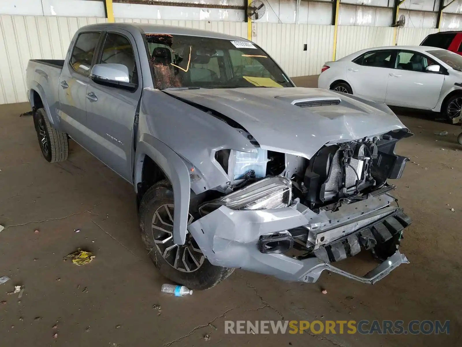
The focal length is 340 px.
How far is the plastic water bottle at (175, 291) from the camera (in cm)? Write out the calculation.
Edge pixels: (161, 288), (192, 292)
Real span ~ 21.4 cm
Apparent span = sqrt((192 - 161)**2 + (292 - 288)**2) = 31 px
Distance = focal length * real span / apparent span = 340 * 21.4 / 31 = 234.7 cm
